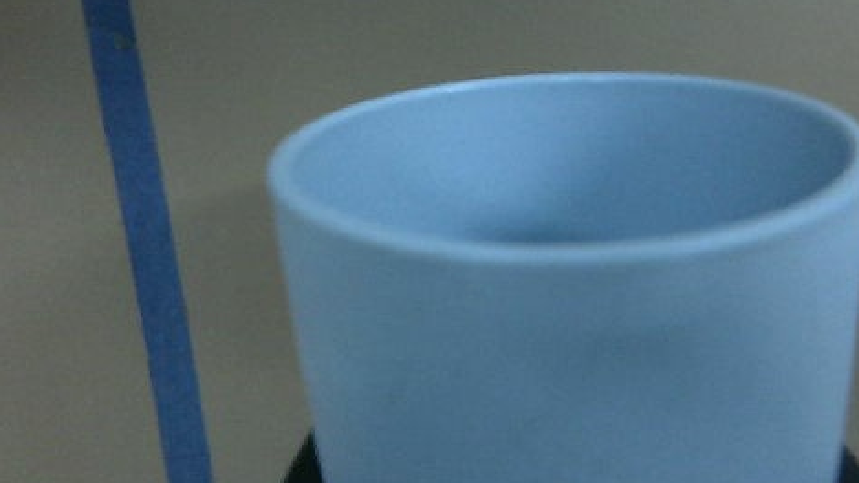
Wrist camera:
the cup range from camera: 4.1 in
